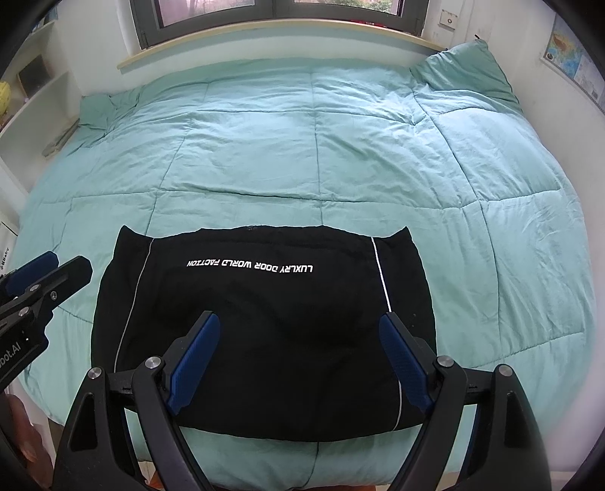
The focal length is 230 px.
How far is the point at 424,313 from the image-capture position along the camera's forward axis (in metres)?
0.29

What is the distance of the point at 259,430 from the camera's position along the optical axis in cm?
22.3

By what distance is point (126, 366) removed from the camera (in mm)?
239

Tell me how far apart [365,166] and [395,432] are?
21.19 inches

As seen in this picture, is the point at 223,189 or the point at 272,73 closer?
the point at 223,189

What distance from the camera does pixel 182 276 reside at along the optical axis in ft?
0.99

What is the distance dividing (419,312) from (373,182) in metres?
0.31

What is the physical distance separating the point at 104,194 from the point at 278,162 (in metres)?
0.51

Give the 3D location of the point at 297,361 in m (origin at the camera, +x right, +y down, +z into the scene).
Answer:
(-0.004, 0.137, 0.266)

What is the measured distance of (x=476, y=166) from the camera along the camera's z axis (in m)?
0.42

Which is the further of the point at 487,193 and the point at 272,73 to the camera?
the point at 272,73

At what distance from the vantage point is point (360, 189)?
0.48 meters

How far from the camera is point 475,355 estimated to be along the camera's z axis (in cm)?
30.5

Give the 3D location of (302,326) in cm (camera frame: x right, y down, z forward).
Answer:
(0.1, 9.5, 28.4)

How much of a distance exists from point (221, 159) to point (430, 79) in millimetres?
800

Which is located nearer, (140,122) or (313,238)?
(313,238)

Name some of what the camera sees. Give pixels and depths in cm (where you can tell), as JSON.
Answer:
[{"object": "pillow", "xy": [465, 71]}, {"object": "teal quilt", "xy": [340, 150], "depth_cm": 53.1}]

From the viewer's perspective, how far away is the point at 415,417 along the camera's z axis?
0.22m
